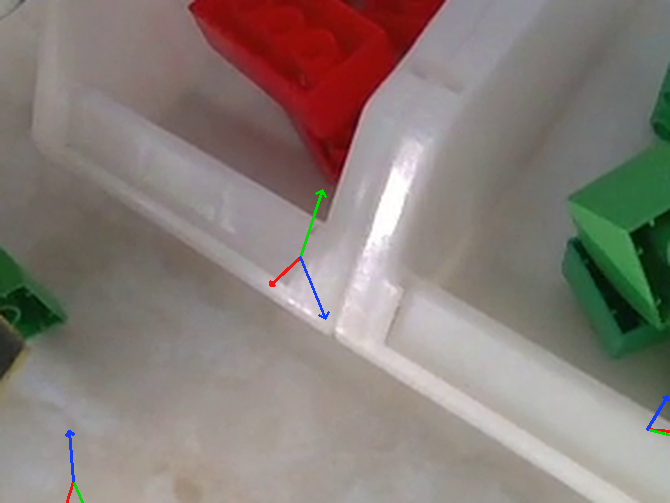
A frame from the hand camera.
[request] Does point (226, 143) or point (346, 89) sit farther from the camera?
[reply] It's point (226, 143).
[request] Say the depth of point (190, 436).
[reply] It's 26.5 cm away.
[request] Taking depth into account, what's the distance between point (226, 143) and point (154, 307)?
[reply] About 6.3 cm, straight-line.
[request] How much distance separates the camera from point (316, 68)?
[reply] The camera is 25.8 cm from point (316, 68).
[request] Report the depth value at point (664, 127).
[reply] It's roughly 27.7 cm from the lens.
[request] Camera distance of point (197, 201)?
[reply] Roughly 25.5 cm from the viewpoint.
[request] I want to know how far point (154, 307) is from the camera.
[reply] Estimated at 28.5 cm.
